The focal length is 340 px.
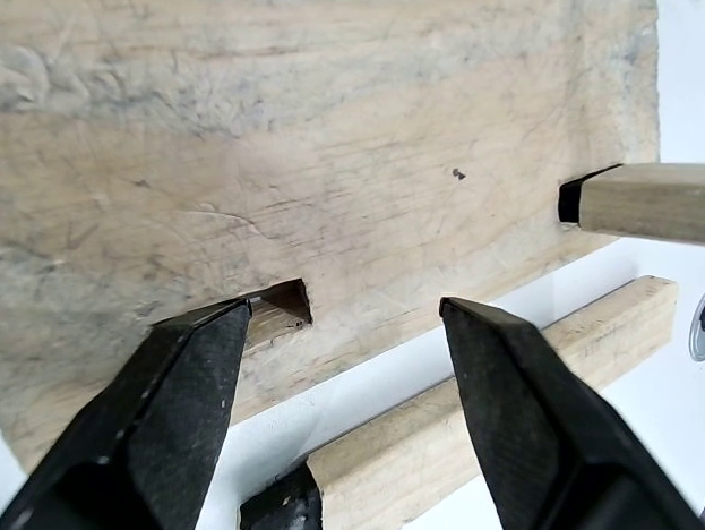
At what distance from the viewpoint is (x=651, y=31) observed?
0.147 meters

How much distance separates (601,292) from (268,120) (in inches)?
7.04

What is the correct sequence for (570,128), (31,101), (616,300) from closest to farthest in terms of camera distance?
(31,101)
(570,128)
(616,300)

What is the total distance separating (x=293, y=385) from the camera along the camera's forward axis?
104 mm

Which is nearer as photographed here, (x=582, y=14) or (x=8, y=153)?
(x=8, y=153)

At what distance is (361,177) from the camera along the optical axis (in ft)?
0.339

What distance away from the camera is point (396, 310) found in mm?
115

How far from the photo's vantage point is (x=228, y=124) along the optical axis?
87 mm

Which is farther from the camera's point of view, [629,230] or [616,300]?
[616,300]

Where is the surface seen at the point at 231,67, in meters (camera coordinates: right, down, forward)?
(-0.029, -0.047, 0.086)

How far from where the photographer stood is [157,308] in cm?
8.7

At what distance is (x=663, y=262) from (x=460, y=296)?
0.499 ft

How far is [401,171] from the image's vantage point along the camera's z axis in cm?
10.9

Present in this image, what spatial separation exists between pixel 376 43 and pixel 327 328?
3.25 inches

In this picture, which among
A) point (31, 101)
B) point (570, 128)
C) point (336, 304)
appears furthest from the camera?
point (570, 128)

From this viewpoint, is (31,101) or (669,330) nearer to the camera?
(31,101)

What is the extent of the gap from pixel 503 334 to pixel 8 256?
0.107m

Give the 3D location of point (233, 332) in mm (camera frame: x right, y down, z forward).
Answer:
(-30, 17, 86)

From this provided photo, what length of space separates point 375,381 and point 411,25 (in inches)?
4.54

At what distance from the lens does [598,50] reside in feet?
0.442

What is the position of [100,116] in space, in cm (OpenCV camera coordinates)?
(-5.6, -3.3, 7.8)

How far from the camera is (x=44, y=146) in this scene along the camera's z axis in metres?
0.074
